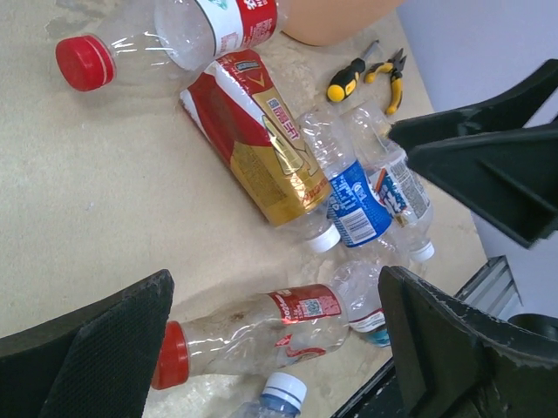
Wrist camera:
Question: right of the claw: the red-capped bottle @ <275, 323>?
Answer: no

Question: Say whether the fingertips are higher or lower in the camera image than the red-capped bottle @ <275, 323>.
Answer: The fingertips are higher in the camera image.

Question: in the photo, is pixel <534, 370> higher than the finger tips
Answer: No.

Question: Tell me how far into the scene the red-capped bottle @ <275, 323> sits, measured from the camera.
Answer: Close to 26.6 cm.

